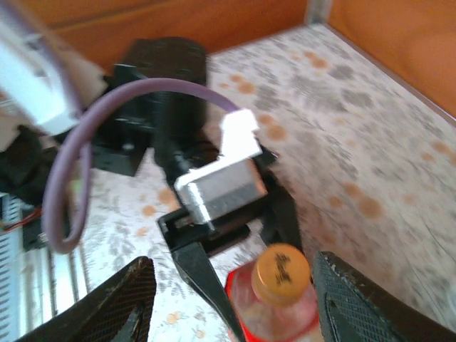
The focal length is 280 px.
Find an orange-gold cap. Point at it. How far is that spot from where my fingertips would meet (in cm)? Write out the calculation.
Where the fingertips would meet: at (234, 266), depth ≈ 9.6 cm
Orange-gold cap: at (281, 277), depth ≈ 14.3 cm
Ahead = object depth - fingertip depth = 14.3 - 9.6 = 4.7 cm
Right of the fingertips ≈ 2.5 cm
Down from the fingertips ≈ 2.2 cm
Total distance = √(ahead² + right² + down²) = √(4.7² + 2.5² + 2.2²) = 5.8 cm
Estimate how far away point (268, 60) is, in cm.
67.7
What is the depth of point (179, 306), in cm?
37.3
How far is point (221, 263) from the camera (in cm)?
40.3
